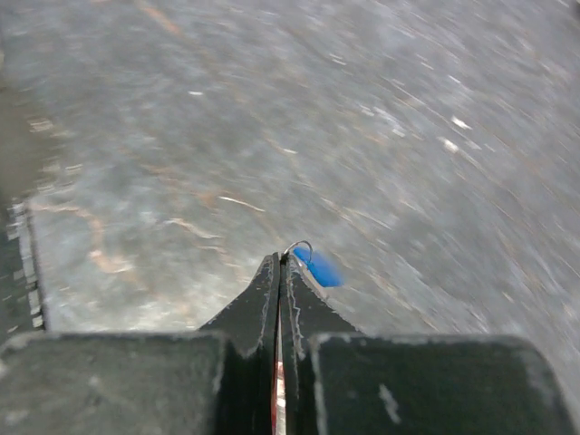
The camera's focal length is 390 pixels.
the spot at pixel x=346, y=63 camera distance = 35.2 centimeters.
the spot at pixel x=71, y=221 camera depth = 30.2 centimeters.
the spot at pixel x=294, y=281 observed depth = 11.3 centimeters.
the spot at pixel x=96, y=234 depth from viewpoint = 29.6 centimeters.
estimated depth of the spot at pixel x=101, y=219 = 30.1 centimeters.
